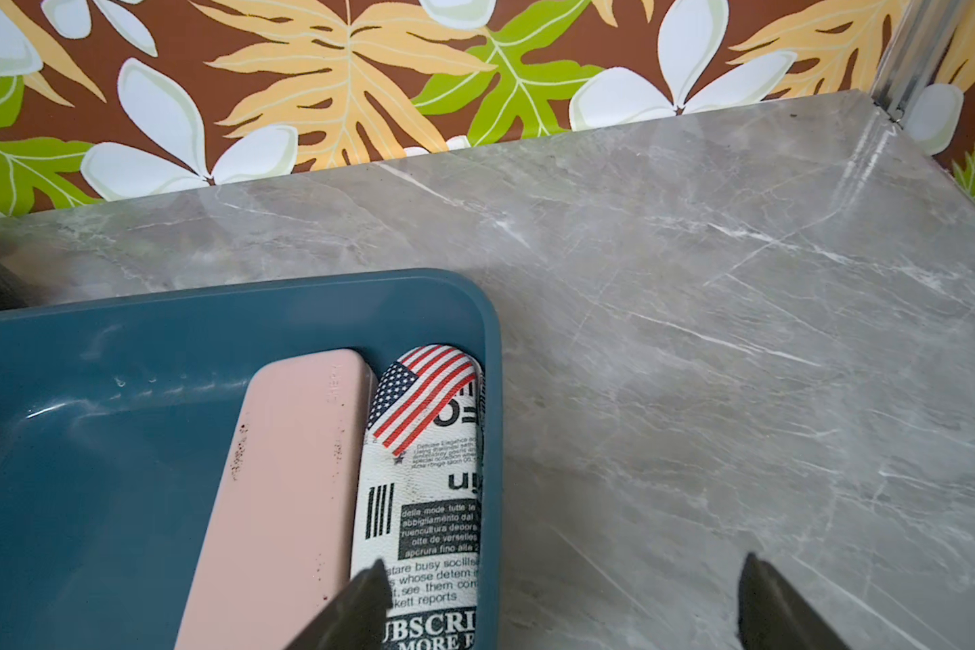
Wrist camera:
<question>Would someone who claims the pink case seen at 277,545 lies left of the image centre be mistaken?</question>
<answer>no</answer>
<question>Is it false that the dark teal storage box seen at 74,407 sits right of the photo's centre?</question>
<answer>yes</answer>
